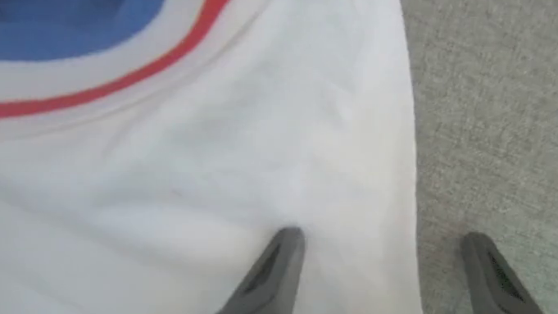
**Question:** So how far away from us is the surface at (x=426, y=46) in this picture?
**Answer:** I'd say 10.1 cm.

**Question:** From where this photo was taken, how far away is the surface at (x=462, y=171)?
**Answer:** Around 9.5 cm.

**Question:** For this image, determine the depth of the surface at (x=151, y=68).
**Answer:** Maybe 10.3 cm.

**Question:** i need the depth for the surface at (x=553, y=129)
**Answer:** 9.3 cm from the camera.

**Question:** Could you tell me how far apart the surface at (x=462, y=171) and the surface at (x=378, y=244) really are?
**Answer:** Close to 2.8 cm.

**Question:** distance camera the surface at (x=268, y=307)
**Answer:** Around 8.0 cm.

